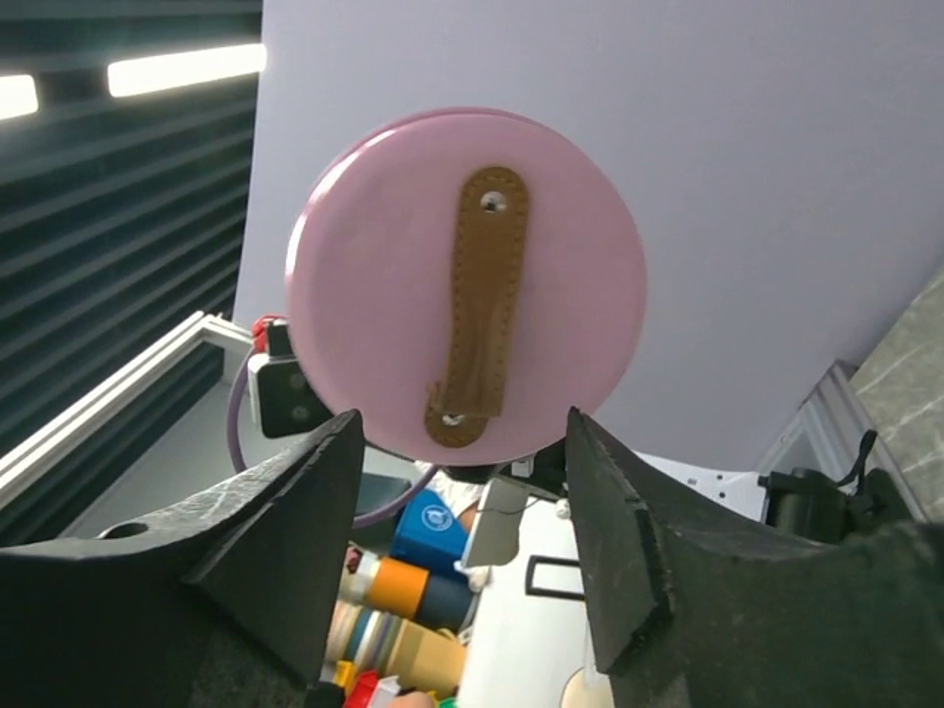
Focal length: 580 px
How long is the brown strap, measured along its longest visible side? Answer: Best guess, 8.2 cm.
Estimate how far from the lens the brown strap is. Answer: Close to 16.4 cm.
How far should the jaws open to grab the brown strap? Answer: roughly 1.7 cm
